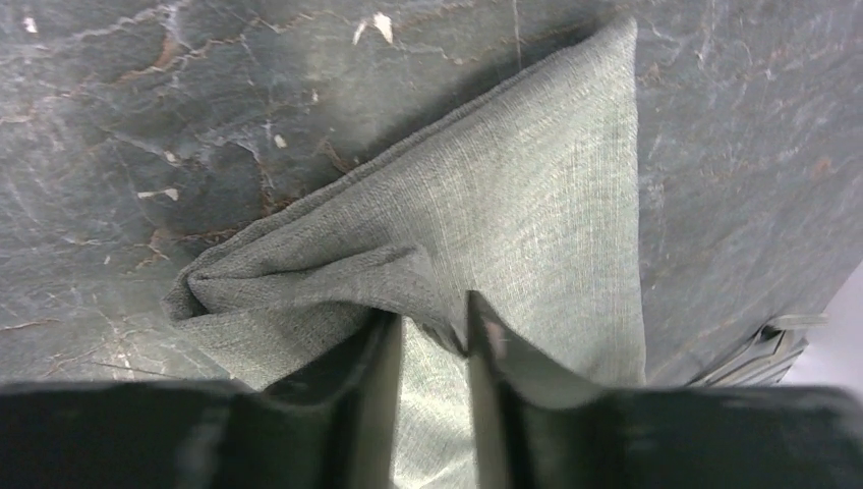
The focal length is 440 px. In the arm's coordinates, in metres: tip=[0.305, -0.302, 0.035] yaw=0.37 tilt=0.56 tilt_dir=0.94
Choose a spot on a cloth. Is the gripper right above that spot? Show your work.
Cloth: at (490, 208)
Spot straight below the gripper: (432, 300)
Error right in the picture ≈ 0.032 m
Error up in the picture ≈ 0.021 m
Picture right, in the arm's axes = (cos(yaw), sin(yaw)) = (cos(0.37), sin(0.37)) = (0.932, 0.362)
Picture up, in the arm's axes = (-sin(yaw), cos(yaw)) = (-0.362, 0.932)
Move = error right × picture right + error up × picture up = 0.032 × (0.932, 0.362) + 0.021 × (-0.362, 0.932) = (0.022, 0.031) m
Target = tip + move = (0.305, -0.302) + (0.022, 0.031) = (0.327, -0.271) m
Length of the move = √(0.022² + 0.031²) = 0.038 m
Lined up (within 0.02 m)? 0.038 ≥ 0.02, so no
